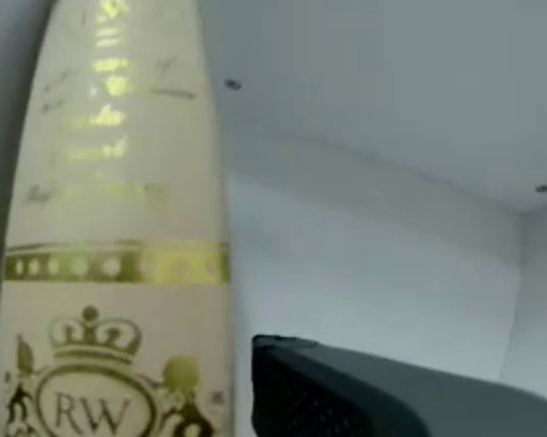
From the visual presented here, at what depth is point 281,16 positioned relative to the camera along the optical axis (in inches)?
7.22

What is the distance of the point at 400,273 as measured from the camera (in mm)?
293

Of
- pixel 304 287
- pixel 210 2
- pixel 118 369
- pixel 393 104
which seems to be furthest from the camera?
pixel 304 287

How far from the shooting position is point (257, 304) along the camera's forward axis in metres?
0.27

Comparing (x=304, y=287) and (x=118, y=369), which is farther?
(x=304, y=287)

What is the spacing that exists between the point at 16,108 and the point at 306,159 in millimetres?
262

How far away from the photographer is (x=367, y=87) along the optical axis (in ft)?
0.78

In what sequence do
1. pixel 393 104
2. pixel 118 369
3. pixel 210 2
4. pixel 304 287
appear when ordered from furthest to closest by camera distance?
pixel 304 287 → pixel 393 104 → pixel 210 2 → pixel 118 369

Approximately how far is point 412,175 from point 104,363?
1.080 ft

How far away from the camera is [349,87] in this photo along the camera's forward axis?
24.0 centimetres

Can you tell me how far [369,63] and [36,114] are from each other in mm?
224

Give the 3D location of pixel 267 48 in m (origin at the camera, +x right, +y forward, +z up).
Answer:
(0.003, 0.212, 0.127)

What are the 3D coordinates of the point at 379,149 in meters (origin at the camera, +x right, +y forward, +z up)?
(0.107, 0.310, 0.065)

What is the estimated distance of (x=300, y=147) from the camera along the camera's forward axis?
0.994 feet

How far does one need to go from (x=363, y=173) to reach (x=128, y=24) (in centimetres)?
27.9

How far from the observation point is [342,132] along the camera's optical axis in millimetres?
300

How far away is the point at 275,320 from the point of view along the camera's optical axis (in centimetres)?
26.6

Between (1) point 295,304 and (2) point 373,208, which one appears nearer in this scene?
(1) point 295,304

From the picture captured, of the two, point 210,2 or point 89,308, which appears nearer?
point 89,308

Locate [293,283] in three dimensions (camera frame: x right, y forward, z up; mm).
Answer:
(18, 275, -57)

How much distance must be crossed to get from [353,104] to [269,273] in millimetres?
162

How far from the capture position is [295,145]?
30.2 centimetres
